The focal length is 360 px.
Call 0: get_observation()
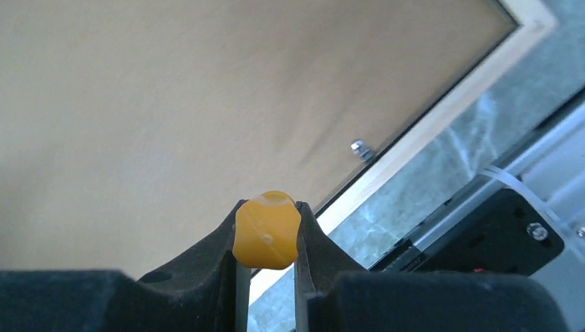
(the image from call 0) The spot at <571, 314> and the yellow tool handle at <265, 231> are 13 inches apart.
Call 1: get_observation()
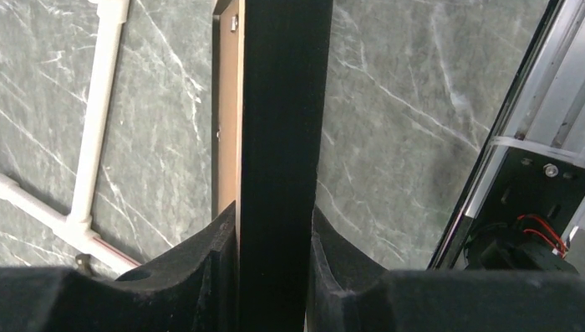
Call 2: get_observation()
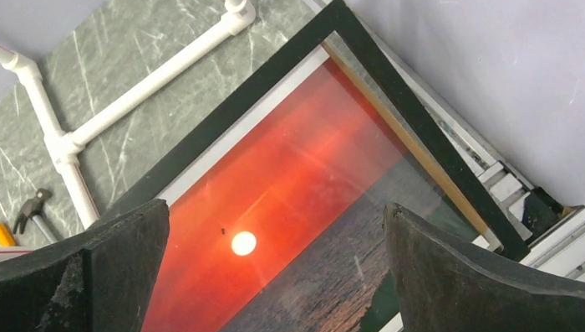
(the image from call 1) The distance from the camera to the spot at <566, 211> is 13 inches.
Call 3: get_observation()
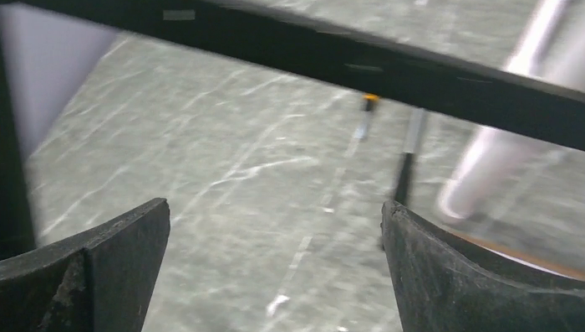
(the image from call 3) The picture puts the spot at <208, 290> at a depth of 19 inches.
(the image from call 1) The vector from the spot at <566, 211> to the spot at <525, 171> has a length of 2 inches.
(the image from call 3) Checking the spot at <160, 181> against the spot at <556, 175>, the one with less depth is the spot at <556, 175>.
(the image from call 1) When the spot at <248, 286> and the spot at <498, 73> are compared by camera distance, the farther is the spot at <498, 73>.
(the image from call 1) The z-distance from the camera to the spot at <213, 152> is 18 inches.
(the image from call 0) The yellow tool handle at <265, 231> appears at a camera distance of 4 inches.
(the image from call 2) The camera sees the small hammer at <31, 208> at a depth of 23 inches.
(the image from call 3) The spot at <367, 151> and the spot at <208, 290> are 11 inches apart.
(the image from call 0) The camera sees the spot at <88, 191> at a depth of 10 inches.
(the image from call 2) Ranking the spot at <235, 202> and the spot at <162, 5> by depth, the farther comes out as the spot at <162, 5>.
